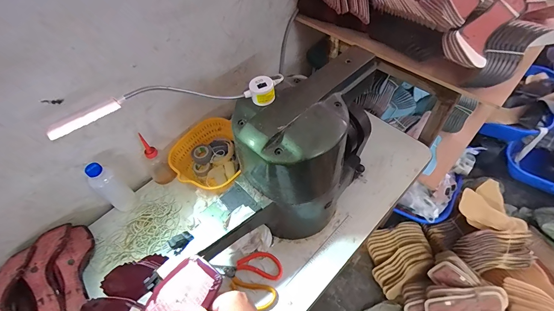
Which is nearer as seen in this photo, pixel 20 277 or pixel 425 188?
pixel 20 277

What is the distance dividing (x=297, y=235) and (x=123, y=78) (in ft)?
1.77

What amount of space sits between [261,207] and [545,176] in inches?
63.91

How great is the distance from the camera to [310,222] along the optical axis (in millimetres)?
695

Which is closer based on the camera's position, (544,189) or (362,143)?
(362,143)

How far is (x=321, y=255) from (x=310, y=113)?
357 mm

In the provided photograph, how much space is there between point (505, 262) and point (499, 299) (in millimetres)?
170

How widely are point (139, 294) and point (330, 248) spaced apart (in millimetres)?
417

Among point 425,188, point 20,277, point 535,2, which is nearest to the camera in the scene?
point 20,277

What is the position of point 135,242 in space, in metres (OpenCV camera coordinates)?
(-0.348, 0.214, 0.704)

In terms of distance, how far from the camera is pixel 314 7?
0.90m

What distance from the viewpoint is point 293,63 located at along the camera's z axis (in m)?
1.01

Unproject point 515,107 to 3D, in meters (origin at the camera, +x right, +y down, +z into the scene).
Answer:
(1.126, -0.225, 1.348)

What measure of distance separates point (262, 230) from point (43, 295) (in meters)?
0.47

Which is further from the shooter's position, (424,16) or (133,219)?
(133,219)

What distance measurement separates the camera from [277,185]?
0.50 metres

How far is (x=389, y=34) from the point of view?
2.475ft

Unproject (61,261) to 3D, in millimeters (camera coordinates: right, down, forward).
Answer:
(-470, 232, 624)

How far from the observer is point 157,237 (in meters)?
0.71

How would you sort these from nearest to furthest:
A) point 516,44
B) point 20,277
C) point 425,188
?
1. point 20,277
2. point 516,44
3. point 425,188

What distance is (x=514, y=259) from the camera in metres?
1.13

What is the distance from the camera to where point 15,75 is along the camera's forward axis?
0.48m

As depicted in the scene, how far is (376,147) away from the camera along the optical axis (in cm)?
81.5
